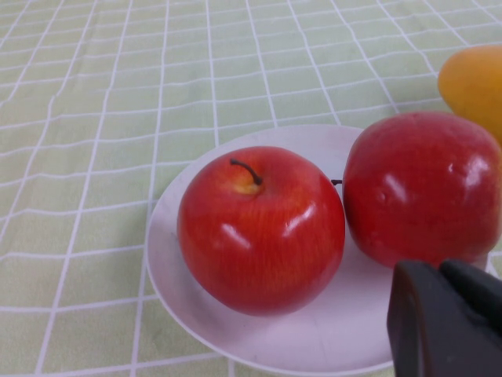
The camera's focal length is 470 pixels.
Suppose this photo were printed on window glass so it reads correctly from indoors. Seen from indoors, is the apple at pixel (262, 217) to the left or right of the yellow mango?
left
For someone facing the camera, would it be right to tell them the yellow mango is on their right compared to the apple?
no
If objects were handed over in order from the top of the image to the bottom, which of the yellow mango or the apple would be handed over last?
the apple
Which half of the photo could be discarded by mistake without losing the part of the white plate at pixel (335, 337), left or right?
left
Suppose another picture is butted against this photo's right edge. Is the white plate at pixel (335, 337) nearer that shared border than the opposite edge?
yes
